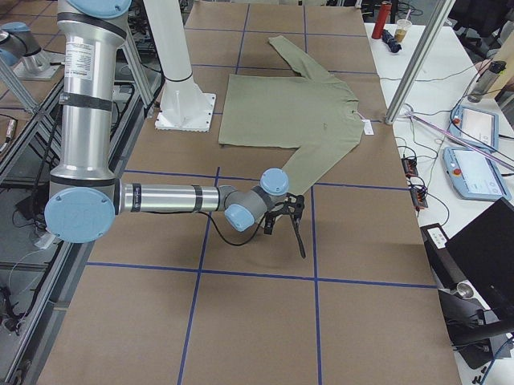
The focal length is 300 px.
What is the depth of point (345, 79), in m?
1.644
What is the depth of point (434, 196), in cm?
132.7
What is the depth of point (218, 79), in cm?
164.4
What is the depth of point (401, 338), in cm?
90.4
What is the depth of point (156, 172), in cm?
126.8
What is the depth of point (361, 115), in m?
1.482
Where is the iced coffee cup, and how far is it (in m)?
(403, 26), 2.007 m
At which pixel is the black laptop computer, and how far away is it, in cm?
(485, 246), 86.0 cm
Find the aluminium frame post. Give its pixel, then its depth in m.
(438, 18), 1.027 m
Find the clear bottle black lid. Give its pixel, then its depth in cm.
(486, 78), 162.7 cm
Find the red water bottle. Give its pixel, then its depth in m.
(383, 14), 1.945 m
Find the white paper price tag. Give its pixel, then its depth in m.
(368, 128), 1.422 m
